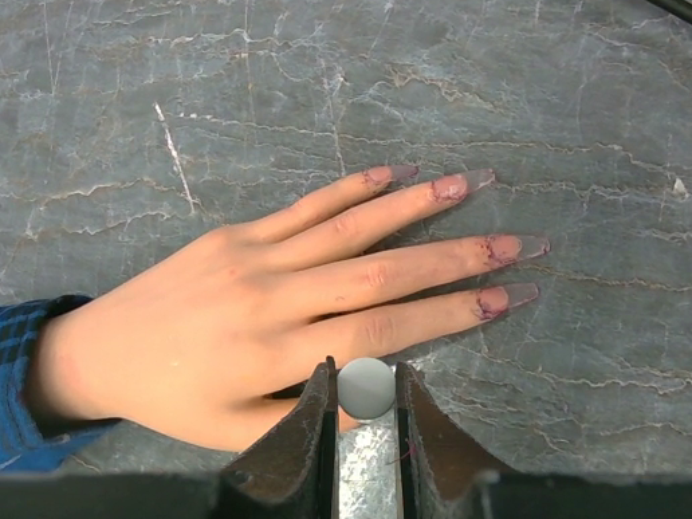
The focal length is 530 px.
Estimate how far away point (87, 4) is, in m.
0.292
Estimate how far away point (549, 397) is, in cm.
18.4
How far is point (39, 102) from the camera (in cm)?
29.5
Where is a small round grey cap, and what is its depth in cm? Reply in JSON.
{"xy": [368, 378], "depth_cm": 13.2}
